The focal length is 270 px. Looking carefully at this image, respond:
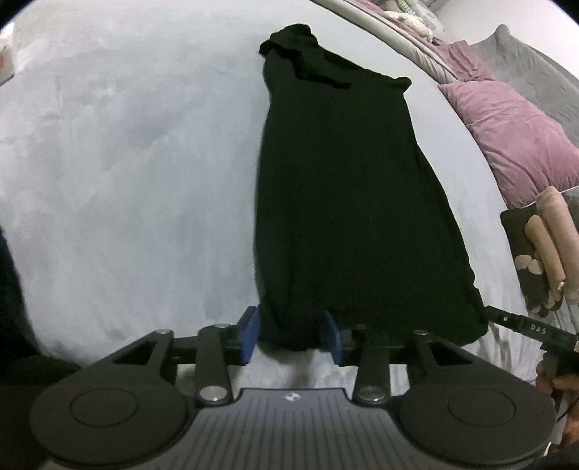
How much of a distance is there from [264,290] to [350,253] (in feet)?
0.273

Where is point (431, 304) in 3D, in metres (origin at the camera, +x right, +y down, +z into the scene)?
(0.145, 0.057, 0.249)

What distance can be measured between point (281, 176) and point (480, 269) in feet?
1.171

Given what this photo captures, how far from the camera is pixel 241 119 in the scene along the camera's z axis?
24.6cm

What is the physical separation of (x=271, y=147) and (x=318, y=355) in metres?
0.184

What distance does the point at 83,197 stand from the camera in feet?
0.490

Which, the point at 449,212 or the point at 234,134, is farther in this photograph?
the point at 449,212

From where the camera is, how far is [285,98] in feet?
0.921

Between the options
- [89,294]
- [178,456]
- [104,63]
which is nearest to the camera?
[178,456]

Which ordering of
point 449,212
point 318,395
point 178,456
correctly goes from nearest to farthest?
point 178,456, point 318,395, point 449,212

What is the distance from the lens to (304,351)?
0.178m

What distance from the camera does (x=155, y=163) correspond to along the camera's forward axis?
0.186m

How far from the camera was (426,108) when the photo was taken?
1.911 ft

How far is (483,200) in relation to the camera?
0.501m

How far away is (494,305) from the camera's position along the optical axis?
35.2 centimetres

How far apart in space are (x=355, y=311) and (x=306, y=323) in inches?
1.90

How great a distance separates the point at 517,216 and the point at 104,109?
0.802 m

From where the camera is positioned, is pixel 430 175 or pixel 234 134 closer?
pixel 234 134

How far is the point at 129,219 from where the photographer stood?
162 millimetres

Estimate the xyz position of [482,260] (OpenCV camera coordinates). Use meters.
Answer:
(0.327, 0.018, 0.380)

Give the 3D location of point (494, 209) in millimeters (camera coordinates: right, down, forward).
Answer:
(504, -100, 527)

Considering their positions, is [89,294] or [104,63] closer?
[89,294]

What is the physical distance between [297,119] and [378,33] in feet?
3.049
